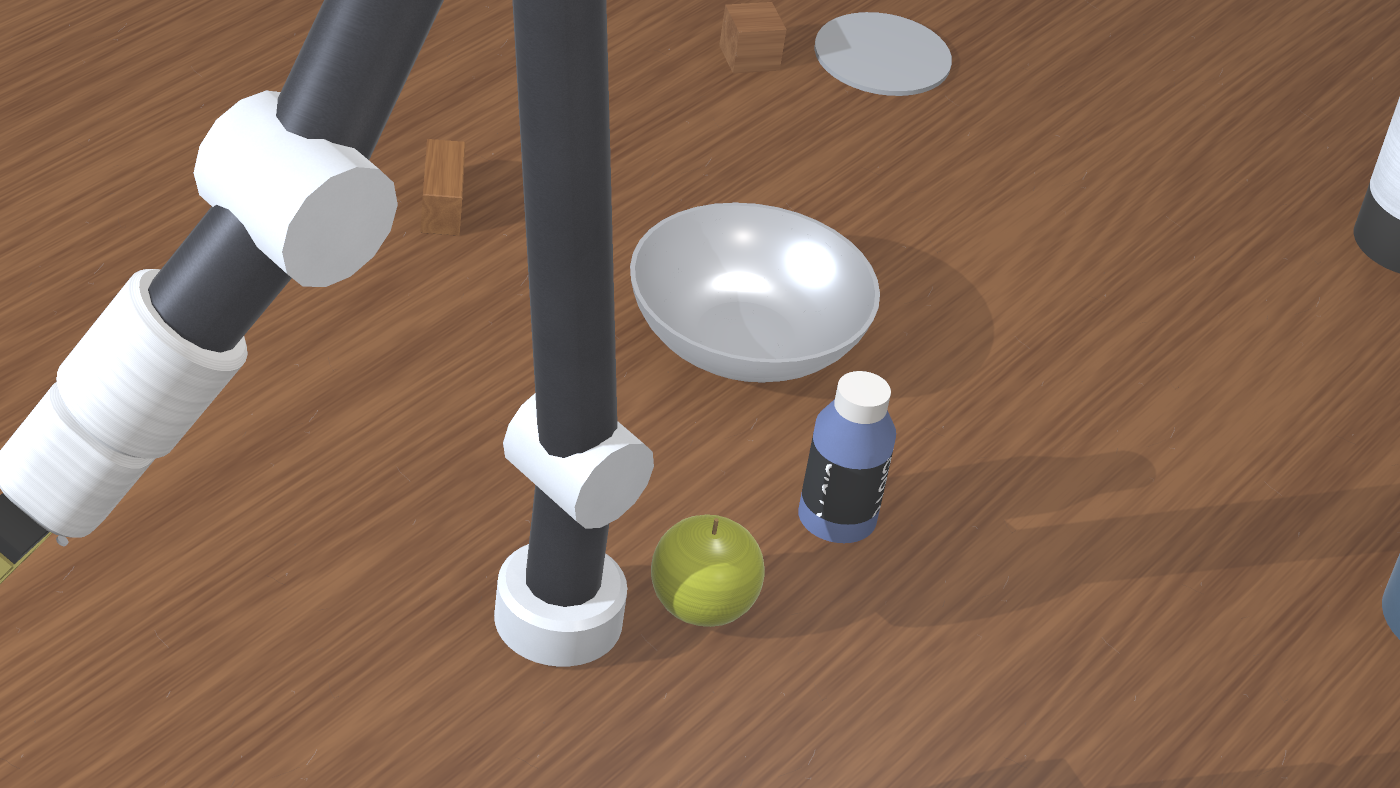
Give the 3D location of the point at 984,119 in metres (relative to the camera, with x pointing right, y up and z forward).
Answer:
(0.199, 0.192, 1.901)

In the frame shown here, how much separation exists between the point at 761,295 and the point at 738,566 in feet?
0.969

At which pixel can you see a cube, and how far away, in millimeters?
(752, 37), 1890 millimeters

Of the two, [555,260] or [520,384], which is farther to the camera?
[520,384]

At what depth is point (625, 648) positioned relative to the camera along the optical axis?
1.480m

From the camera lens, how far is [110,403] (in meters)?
1.055

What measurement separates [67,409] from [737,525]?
1.652 ft

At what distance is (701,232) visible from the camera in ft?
5.619

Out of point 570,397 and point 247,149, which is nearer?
point 247,149

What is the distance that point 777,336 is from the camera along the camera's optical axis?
1.689 metres

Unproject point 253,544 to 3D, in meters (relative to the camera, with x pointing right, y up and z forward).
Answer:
(-0.248, -0.084, 1.505)

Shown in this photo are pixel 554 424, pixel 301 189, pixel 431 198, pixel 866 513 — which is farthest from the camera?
pixel 431 198

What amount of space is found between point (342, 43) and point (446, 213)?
695 millimetres

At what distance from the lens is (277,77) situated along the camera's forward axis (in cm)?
183.9

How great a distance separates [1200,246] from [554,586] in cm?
59.6

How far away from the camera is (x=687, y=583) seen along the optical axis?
1463 mm

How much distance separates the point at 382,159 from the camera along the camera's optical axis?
1.784 metres

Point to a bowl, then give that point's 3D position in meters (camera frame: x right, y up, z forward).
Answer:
[753,290], at (0.034, 0.066, 1.718)

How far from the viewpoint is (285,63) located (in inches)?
72.91
